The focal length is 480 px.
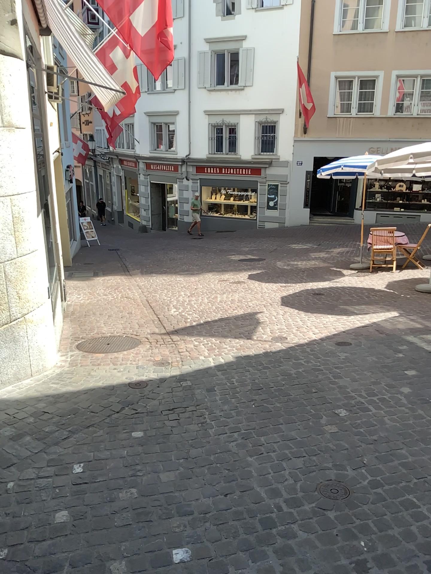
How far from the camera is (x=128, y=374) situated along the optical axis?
4355 mm

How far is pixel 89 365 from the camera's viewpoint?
4.50 m

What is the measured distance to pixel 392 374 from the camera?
4.17 meters

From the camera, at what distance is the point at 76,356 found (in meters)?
4.67

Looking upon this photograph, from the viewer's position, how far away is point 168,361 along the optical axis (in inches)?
186

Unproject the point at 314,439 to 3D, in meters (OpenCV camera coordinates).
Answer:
(0.64, 1.01, 3.14)

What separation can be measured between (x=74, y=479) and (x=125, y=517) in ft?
1.60

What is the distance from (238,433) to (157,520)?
0.99 meters

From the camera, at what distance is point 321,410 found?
140 inches

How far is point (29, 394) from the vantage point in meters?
3.80

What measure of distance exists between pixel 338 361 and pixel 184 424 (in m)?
1.81

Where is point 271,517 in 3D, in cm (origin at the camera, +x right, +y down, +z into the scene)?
(28, 117, 241)

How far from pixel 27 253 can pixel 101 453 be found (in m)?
1.88

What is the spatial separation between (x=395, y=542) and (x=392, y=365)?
2.37 m

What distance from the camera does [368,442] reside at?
10.1 feet

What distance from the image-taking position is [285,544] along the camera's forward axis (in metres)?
2.22

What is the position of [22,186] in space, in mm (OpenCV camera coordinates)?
(-1559, -798, 3846)

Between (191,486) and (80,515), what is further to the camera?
(191,486)

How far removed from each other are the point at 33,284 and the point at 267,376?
2.21 meters
